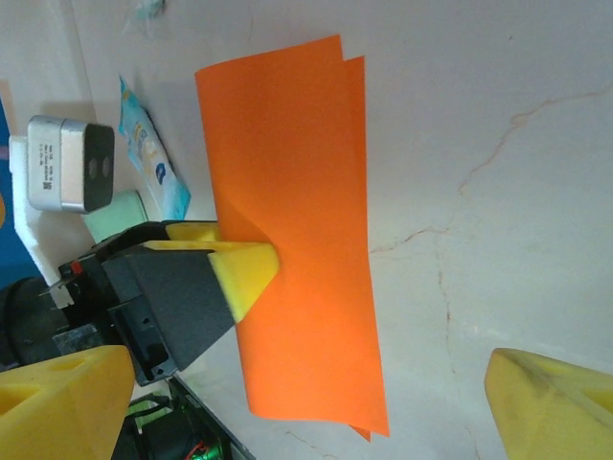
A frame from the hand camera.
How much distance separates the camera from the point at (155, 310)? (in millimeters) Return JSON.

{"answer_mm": 164}

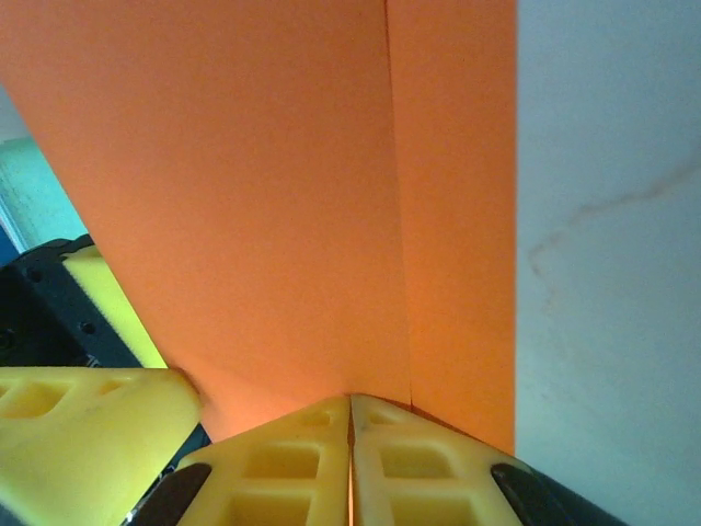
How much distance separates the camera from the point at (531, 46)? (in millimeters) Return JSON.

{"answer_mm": 36}

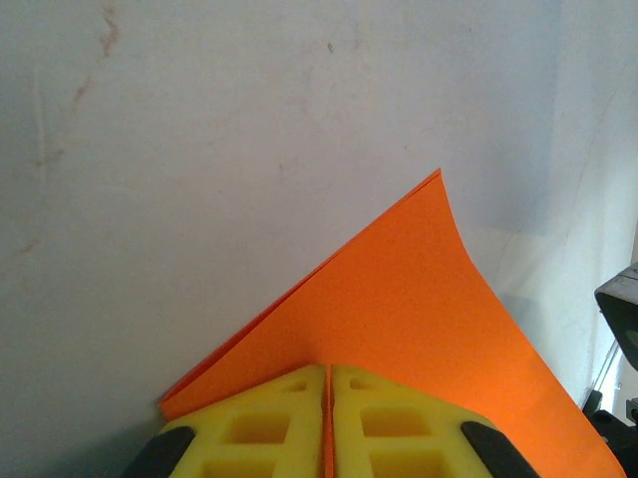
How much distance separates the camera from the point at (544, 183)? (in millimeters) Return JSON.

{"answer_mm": 194}

